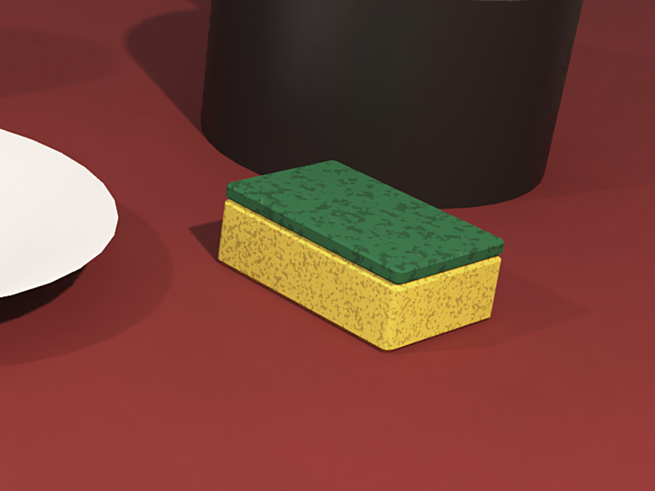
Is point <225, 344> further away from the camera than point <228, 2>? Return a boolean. False
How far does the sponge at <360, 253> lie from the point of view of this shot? About 0.646 metres.
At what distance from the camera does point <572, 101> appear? About 0.966 metres.
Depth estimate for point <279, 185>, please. About 0.696 metres.
